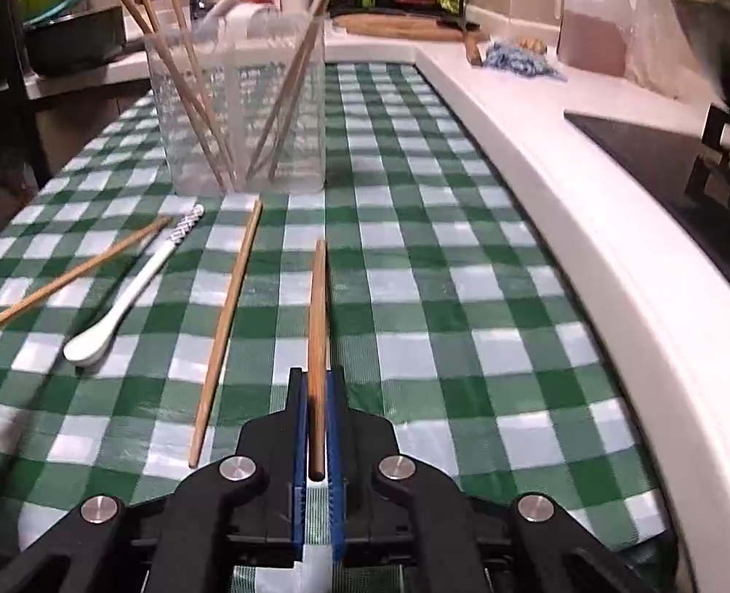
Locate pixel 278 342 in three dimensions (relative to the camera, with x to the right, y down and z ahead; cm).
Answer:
(-4.9, 2.7, 25.1)

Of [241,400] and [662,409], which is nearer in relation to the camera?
[662,409]

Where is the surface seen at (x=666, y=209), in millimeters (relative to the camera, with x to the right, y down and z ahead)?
(236, -62, 284)

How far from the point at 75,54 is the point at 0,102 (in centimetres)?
21.4

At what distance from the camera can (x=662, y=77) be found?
0.622m

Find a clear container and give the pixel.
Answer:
(243, 111)

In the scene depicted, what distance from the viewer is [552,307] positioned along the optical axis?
27.8cm

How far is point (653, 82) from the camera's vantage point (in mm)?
638

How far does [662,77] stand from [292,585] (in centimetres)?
91.4

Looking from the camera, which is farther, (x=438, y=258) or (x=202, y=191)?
(x=202, y=191)

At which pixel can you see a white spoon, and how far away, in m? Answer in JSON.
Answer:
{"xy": [89, 347], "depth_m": 0.222}

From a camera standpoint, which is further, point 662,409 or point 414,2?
point 414,2

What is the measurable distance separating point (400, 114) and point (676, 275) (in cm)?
42.1

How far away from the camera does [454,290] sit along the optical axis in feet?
0.947

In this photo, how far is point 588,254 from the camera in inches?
9.81

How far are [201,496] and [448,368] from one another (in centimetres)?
18.7

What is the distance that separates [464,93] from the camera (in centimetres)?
47.0

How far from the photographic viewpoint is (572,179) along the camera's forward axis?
307mm

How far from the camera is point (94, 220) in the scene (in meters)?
0.341
